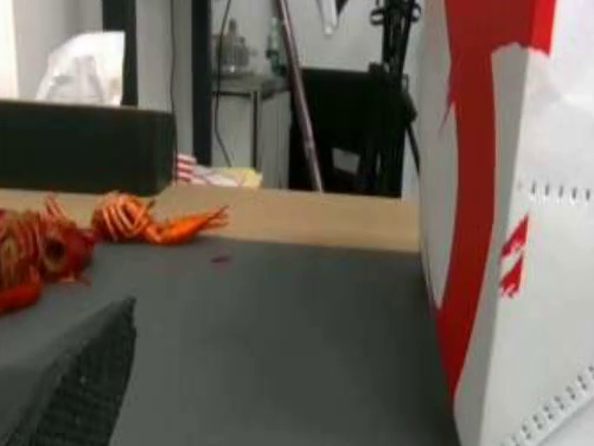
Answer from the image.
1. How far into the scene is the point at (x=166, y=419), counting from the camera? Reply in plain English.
The picture puts the point at (x=166, y=419) at a depth of 0.272 m.
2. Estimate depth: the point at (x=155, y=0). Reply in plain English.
In this image, the depth of the point at (x=155, y=0) is roughly 1.116 m.
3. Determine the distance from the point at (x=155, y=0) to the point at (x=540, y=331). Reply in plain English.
Between the point at (x=155, y=0) and the point at (x=540, y=331), the distance is 1.033 m.
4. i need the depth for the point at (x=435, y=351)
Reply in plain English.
The picture puts the point at (x=435, y=351) at a depth of 0.348 m.
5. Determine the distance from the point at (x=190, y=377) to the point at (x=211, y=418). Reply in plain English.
The real-world distance between the point at (x=190, y=377) and the point at (x=211, y=418) is approximately 0.038 m.
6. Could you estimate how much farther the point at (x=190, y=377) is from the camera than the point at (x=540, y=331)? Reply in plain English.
The depth offset of the point at (x=190, y=377) relative to the point at (x=540, y=331) is 0.106 m.
